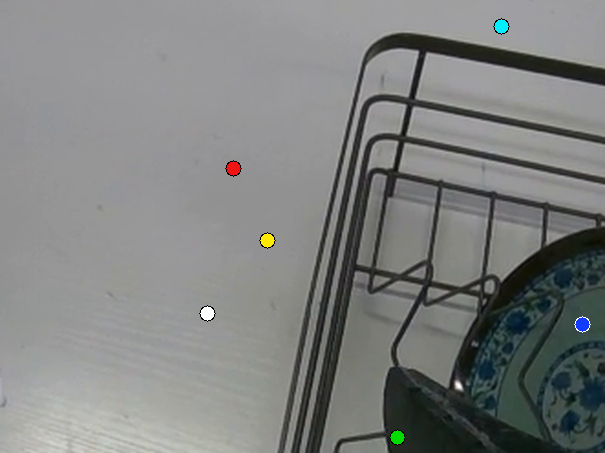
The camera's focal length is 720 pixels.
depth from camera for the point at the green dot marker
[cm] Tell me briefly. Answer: Depth: 13.6cm.
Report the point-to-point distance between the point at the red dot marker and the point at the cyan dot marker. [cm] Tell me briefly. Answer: Somewhere around 20.7cm.
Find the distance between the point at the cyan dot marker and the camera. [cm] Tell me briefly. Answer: Close to 50.1cm.
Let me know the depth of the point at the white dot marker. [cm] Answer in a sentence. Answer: It's about 38.9cm away.
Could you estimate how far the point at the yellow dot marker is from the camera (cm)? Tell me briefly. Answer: Roughly 41.2cm.
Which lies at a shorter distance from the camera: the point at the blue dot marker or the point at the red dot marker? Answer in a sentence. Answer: The nearer one is the point at the blue dot marker.
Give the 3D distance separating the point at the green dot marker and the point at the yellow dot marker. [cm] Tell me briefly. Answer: Around 28.0cm, point to point.
